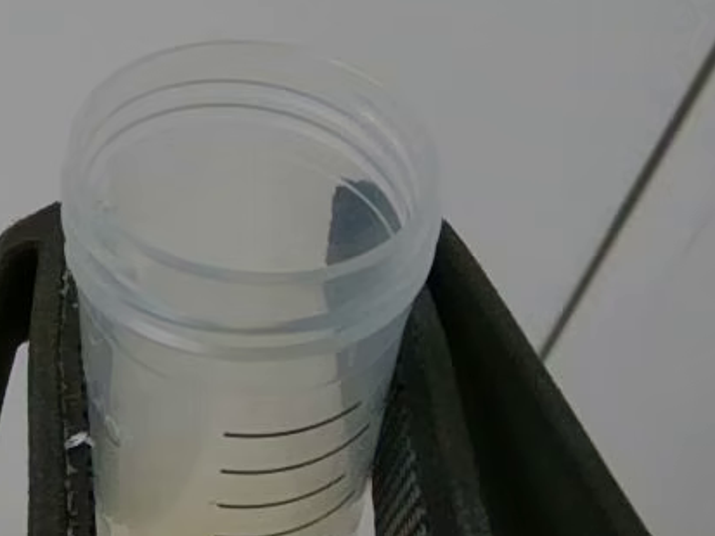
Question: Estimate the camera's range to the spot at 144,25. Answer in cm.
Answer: 35.9

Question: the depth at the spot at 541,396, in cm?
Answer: 10.0

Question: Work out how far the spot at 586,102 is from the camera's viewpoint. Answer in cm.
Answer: 33.2

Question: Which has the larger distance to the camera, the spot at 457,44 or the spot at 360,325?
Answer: spot at 457,44

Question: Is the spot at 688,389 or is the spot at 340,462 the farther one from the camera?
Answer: spot at 688,389

